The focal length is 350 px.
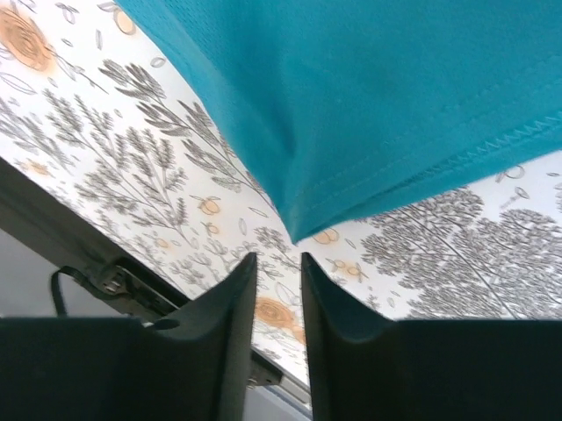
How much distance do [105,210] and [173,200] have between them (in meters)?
0.067

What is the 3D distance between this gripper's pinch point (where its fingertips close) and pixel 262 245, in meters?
0.062

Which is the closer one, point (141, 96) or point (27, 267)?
point (141, 96)

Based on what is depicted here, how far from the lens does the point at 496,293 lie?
17.4cm

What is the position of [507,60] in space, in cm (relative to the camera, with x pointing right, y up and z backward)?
(6.8, 4.6, -10.3)

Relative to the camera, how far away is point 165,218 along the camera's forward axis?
22.6 centimetres

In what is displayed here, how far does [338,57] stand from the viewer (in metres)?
0.120

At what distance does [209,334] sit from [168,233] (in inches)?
7.32

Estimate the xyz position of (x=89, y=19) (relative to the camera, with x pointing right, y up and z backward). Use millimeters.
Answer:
(-81, 82, -144)

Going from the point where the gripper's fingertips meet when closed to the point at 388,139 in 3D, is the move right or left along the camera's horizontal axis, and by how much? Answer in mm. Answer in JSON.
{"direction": "right", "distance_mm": 43}

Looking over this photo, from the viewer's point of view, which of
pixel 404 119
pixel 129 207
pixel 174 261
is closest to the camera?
pixel 404 119

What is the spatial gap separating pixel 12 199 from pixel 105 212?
10.1cm

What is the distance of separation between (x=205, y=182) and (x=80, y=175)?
96 millimetres

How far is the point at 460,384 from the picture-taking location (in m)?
0.030

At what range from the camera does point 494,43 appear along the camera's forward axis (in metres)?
0.101

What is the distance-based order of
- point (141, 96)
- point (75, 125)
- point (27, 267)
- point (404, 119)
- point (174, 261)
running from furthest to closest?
point (27, 267) > point (174, 261) > point (75, 125) > point (141, 96) > point (404, 119)

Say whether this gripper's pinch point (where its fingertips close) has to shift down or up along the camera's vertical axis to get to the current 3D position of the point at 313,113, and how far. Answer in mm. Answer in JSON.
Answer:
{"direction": "up", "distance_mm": 59}

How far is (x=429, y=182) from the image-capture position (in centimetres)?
13.8

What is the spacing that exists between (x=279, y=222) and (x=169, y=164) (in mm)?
68

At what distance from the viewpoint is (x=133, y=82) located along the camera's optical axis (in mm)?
158

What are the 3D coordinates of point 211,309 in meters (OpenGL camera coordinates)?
(-0.017, -0.023, -0.085)

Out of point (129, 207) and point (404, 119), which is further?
point (129, 207)

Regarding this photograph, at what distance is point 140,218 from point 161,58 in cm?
12.2

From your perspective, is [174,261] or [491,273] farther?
[174,261]

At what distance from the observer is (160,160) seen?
7.43 inches

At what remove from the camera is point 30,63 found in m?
0.171

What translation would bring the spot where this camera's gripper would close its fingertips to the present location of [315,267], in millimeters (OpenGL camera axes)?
(13, 0, 28)
